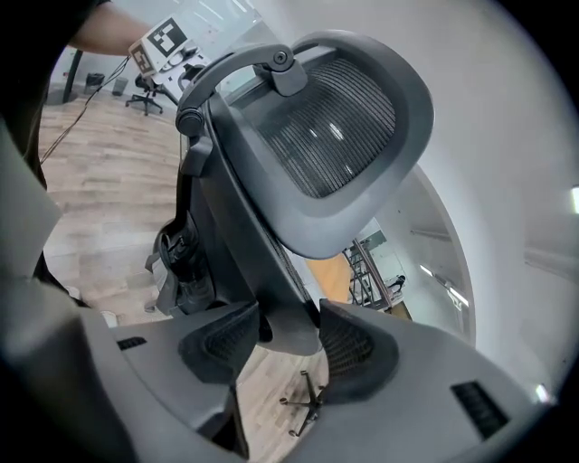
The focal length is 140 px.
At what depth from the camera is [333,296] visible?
892 millimetres

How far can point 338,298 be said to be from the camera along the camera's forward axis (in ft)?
3.06

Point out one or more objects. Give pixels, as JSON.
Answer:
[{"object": "backrest", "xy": [335, 127]}]
